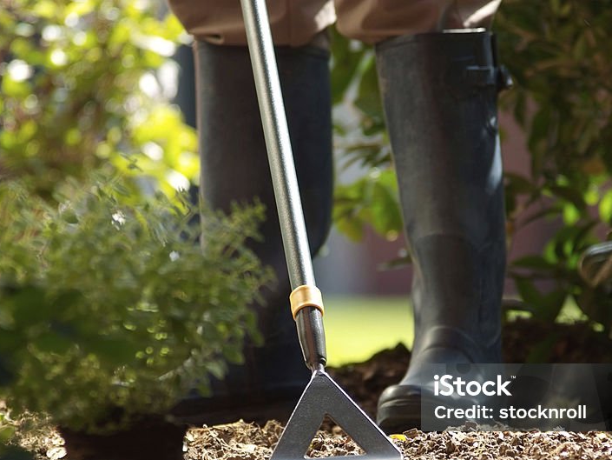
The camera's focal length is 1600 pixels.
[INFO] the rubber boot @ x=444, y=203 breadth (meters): 0.1
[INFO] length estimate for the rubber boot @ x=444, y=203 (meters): 0.4
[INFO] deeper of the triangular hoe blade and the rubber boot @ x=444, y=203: rubber boot
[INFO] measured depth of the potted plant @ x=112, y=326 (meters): 1.2
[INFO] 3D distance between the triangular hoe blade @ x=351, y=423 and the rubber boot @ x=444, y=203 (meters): 0.4
